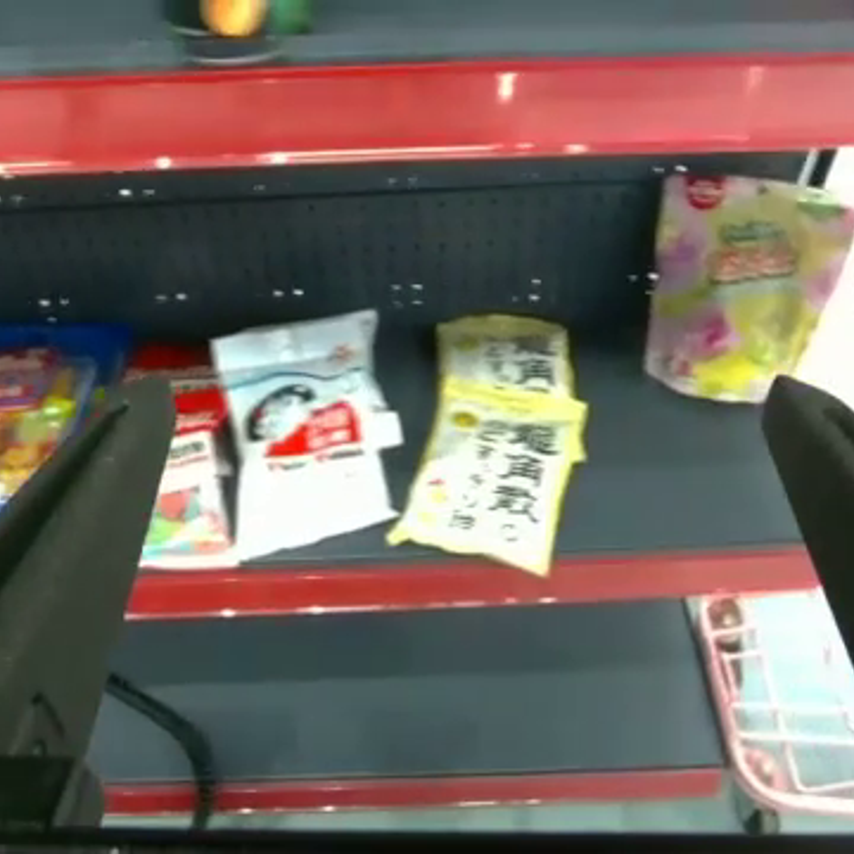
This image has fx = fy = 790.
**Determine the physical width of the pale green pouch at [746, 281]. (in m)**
0.153 metres

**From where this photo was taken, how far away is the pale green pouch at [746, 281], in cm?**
71.8 centimetres

